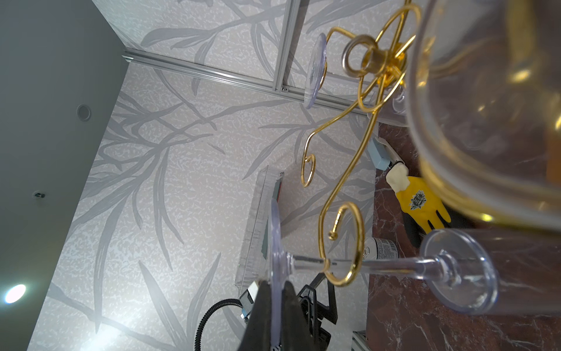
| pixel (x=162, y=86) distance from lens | 71.2 centimeters |
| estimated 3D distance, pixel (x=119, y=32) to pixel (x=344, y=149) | 84.4 centimeters |
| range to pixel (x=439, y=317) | 37.7 centimeters |
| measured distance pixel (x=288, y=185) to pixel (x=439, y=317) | 47.8 centimeters |
